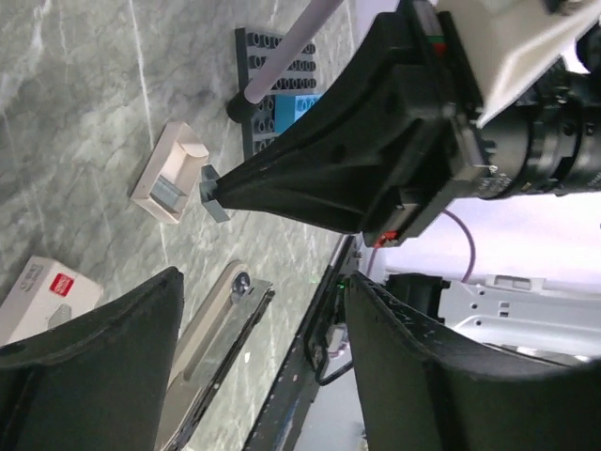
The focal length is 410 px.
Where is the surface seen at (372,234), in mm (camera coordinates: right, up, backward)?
(36, -5, -209)

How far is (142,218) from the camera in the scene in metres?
0.233

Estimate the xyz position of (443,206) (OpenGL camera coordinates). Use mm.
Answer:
(61, 8, -176)

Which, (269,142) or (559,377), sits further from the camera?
(269,142)

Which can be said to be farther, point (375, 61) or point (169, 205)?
point (169, 205)

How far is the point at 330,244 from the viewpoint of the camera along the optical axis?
541 millimetres

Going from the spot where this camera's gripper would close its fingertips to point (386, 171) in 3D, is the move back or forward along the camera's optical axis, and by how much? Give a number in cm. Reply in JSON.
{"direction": "forward", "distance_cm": 2.3}

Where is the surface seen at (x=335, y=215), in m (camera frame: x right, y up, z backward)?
(0.019, 0.005, -0.220)

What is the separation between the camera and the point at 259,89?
0.892 feet

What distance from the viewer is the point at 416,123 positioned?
0.143 m

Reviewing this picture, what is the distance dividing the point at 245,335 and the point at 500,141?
206mm

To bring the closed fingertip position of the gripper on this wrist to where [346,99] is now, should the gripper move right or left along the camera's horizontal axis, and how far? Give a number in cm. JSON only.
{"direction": "right", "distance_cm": 3.3}

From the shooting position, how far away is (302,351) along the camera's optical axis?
48.4 centimetres

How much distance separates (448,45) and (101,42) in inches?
6.34

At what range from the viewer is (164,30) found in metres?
0.233

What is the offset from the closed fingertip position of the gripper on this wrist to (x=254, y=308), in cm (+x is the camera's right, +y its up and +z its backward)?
(-2.1, -4.3, -15.1)

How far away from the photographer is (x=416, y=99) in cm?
13.8

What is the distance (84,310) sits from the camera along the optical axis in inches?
7.14

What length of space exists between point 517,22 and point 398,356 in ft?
0.351

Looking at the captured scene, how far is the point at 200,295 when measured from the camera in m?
0.292

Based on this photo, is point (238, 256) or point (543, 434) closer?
point (543, 434)

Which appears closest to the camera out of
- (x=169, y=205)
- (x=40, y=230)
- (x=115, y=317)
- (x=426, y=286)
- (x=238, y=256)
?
(x=115, y=317)

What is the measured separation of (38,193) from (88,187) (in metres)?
0.026

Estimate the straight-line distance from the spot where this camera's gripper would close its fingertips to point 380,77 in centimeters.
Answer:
8.8

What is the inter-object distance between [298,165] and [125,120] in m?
0.103

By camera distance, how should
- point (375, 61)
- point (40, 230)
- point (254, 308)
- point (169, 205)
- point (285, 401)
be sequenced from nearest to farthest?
point (375, 61)
point (40, 230)
point (169, 205)
point (254, 308)
point (285, 401)

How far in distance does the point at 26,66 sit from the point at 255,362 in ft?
0.997
